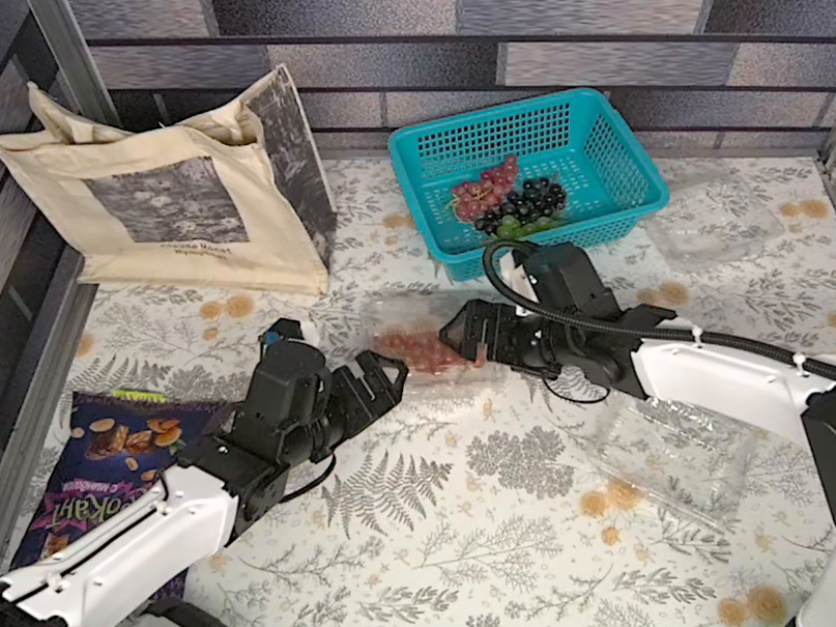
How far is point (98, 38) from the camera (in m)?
1.097
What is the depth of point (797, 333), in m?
1.029
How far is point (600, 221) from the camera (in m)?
1.033
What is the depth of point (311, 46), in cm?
112.3
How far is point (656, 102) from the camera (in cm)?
121.2
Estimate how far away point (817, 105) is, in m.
1.213
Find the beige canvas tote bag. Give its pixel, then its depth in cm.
(239, 195), 94.9 cm
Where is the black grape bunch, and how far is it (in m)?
(536, 197), 1.133 m
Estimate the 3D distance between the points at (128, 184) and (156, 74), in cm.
30.4
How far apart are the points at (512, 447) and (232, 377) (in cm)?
37.2
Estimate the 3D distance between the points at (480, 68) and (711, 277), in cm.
46.2
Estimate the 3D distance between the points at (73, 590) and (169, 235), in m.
0.613
